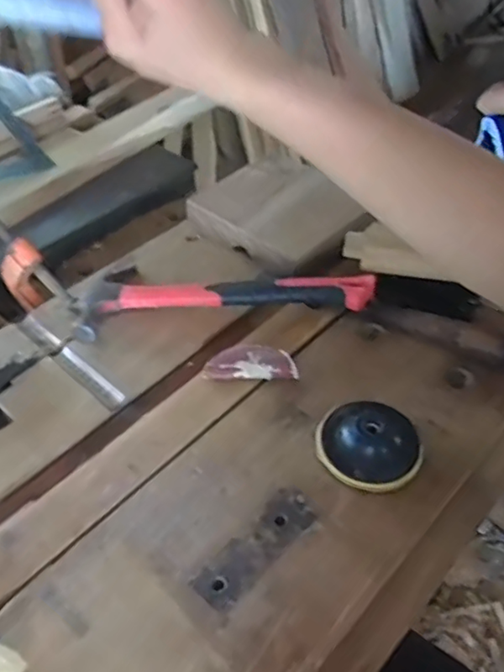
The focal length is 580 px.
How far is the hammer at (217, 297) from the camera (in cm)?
67.0
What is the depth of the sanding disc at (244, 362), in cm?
59.9
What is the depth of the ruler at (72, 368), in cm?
63.7
